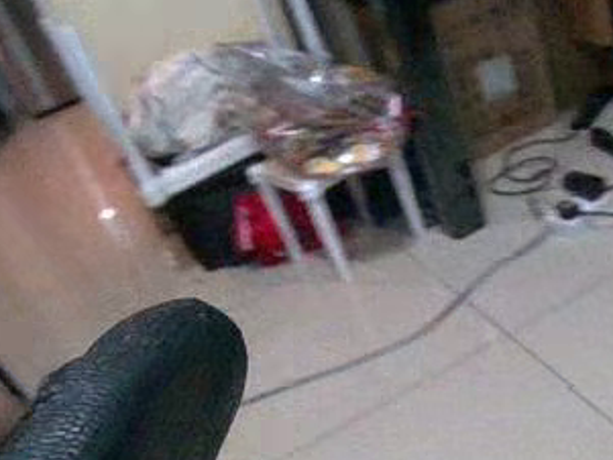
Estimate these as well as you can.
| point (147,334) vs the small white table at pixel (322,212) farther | The small white table at pixel (322,212). |
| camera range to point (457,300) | 5.0ft. |
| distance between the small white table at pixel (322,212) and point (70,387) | 5.2ft. |
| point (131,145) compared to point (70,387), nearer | Point (70,387). |
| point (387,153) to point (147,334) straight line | 5.0ft. |
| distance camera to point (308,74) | 5.2ft. |
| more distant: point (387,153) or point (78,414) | Point (387,153). |
